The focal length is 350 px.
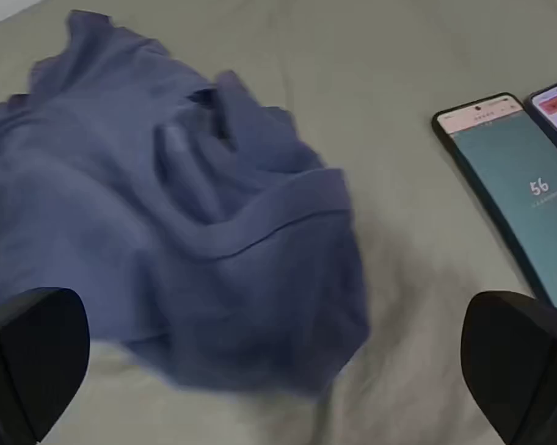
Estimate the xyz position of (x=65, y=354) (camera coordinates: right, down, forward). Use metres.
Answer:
(-0.054, 0.038, 0.078)

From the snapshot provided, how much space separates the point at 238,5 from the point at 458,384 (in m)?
0.439

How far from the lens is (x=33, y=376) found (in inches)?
2.41

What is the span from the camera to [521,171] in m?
0.191

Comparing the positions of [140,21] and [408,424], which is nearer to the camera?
[408,424]

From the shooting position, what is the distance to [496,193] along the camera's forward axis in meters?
0.188

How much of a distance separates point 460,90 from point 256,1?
0.279 metres

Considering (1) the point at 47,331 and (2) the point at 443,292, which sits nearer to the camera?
(1) the point at 47,331

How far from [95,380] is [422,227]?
0.692 feet

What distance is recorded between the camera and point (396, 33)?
0.941 feet

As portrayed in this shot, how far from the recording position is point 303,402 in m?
0.159

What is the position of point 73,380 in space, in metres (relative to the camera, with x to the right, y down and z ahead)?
(-0.053, 0.046, 0.078)

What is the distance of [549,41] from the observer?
23.8cm

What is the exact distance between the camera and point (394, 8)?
30.9cm

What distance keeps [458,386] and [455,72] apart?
23.6cm

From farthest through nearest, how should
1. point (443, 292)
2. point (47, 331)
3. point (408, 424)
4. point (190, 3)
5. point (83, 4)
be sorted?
point (83, 4) > point (190, 3) > point (443, 292) > point (408, 424) > point (47, 331)

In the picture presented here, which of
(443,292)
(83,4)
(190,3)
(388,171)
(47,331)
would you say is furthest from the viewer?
(83,4)

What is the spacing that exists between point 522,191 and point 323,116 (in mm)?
153

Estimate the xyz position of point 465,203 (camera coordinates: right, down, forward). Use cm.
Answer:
(11.5, -0.6, 19.7)

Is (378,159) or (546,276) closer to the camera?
(546,276)

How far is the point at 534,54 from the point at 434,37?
10.1 centimetres

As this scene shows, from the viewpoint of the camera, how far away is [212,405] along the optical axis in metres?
0.165

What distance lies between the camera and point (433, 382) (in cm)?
15.4
